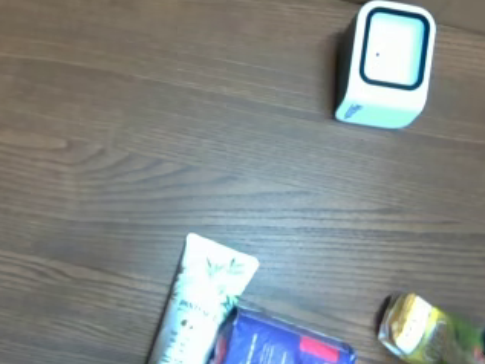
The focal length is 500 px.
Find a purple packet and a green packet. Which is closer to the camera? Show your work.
Purple packet: pixel (276, 360), depth ≈ 43.7 cm
Green packet: pixel (435, 341), depth ≈ 49.1 cm
Comparison: 43.7 < 49.1
Answer: purple packet
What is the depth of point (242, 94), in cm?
58.0
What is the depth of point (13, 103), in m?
0.540
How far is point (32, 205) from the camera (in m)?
0.508
